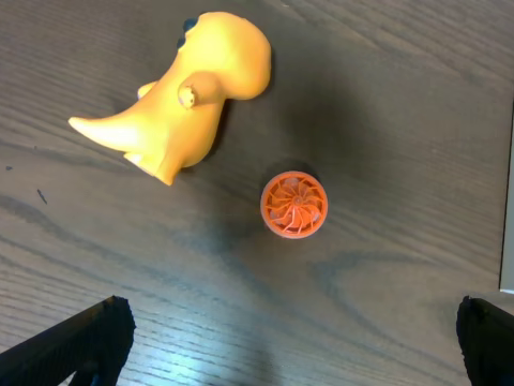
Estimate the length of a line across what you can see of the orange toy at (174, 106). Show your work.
Actual size ≈ 13.1 cm
Opposite edges: (122, 151), (262, 32)
Size in pixels = √((262 - 122)² + (151 - 32)²) = 184 px
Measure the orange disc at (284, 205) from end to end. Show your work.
Actual size ≈ 5.1 cm
Opposite edges: (260, 205), (327, 205)
Size in pixels = 327 - 260 = 67 px
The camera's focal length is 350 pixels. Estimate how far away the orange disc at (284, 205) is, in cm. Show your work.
Depth = focal length × actual size / size in pixels = 350 × 5.1 / 67 = 26.6 cm
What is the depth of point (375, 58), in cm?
32.5
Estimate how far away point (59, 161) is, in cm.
26.9
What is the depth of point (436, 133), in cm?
32.0
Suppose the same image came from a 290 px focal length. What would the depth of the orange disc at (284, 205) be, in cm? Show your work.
Depth = focal length × actual size / size in pixels = 290 × 5.1 / 67 = 22.1 cm
